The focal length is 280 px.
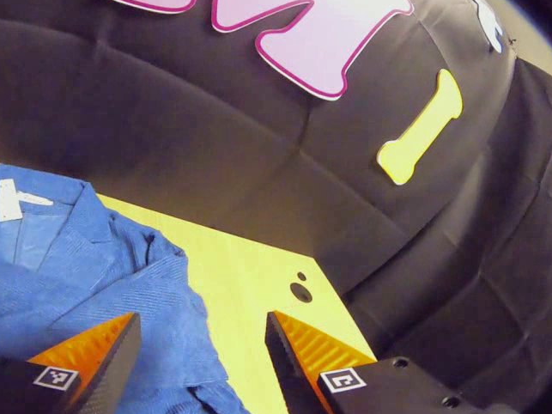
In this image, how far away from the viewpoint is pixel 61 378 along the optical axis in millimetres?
51

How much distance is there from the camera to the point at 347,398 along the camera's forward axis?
65 mm

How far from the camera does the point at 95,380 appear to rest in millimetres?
62

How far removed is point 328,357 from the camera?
9.7 centimetres

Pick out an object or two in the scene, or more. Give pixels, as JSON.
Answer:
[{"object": "sleeve", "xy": [143, 286]}, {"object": "yellow wooden table", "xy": [246, 269]}, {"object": "white tag", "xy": [10, 198]}, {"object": "blue garment", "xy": [15, 295]}]

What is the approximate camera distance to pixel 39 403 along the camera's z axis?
3.5cm
